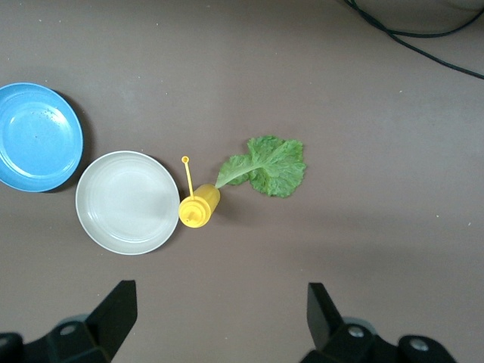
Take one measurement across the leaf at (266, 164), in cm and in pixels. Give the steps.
True size ≈ 14.1 cm
Edges: (229, 159), (304, 170)
Apparent size = √((304 − 229)² + (170 − 159)²) = 76 px
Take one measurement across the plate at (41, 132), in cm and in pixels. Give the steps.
True size ≈ 19.4 cm
Edges: (41, 85), (41, 191)
Apparent size = 191 − 85 = 106 px
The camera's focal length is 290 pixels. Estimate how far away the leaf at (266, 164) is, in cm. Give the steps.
Distance from the camera = focal length × true size ÷ apparent size = 290 × 14.1 ÷ 76 = 53.8 cm
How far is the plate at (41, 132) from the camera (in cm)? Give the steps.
Distance from the camera = focal length × true size ÷ apparent size = 290 × 19.4 ÷ 106 = 53.1 cm
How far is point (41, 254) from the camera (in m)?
0.589
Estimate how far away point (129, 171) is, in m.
0.554
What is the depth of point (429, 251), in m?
0.574
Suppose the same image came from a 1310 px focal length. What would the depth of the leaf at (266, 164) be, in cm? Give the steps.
Distance from the camera = focal length × true size ÷ apparent size = 1310 × 14.1 ÷ 76 = 243.0 cm
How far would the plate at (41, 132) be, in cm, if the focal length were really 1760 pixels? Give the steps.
Distance from the camera = focal length × true size ÷ apparent size = 1760 × 19.4 ÷ 106 = 322.1 cm
